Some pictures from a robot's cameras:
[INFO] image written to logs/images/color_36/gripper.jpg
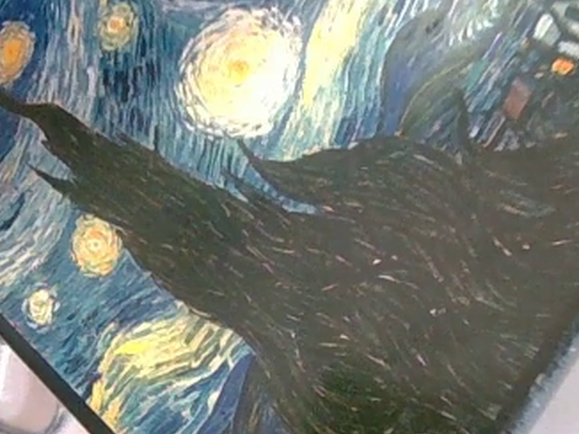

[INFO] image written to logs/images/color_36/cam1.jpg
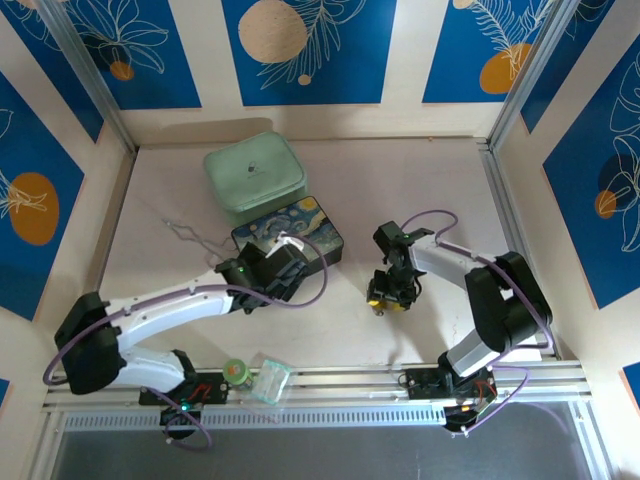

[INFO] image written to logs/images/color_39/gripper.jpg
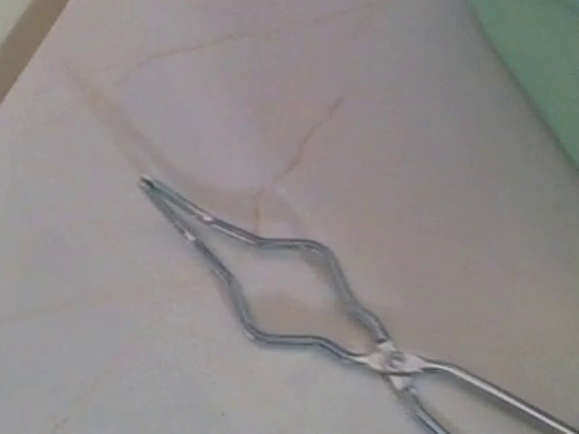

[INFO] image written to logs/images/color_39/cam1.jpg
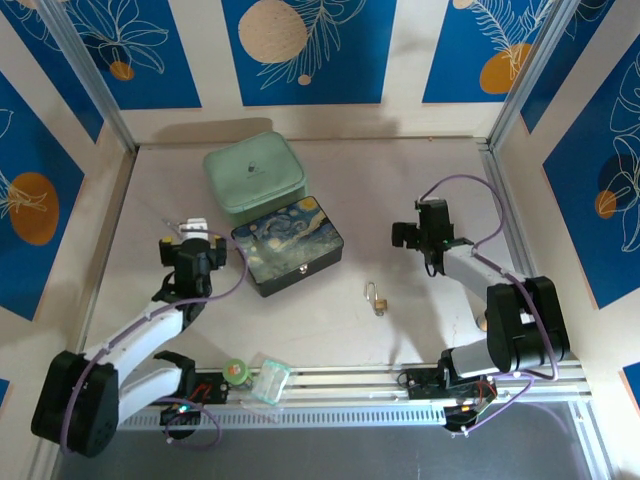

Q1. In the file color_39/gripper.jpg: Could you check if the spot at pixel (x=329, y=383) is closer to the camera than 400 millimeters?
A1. yes

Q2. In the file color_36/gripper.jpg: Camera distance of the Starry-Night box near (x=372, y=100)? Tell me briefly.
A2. Its depth is about 142 millimeters.

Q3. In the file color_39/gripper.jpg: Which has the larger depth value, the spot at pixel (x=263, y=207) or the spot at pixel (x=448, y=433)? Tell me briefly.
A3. The spot at pixel (x=263, y=207) is the farther one.

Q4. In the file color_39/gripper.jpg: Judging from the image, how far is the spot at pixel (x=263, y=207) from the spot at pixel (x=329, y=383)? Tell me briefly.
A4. About 86 millimeters apart.

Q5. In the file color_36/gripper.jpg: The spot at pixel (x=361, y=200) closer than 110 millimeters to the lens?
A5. no

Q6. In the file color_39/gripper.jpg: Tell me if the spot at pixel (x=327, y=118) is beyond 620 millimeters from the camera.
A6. no

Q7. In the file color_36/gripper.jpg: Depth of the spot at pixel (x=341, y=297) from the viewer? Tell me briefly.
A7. Approximately 140 millimeters.

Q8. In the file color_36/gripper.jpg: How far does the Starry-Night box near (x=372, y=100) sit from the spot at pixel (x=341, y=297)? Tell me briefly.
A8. Roughly 40 millimeters.

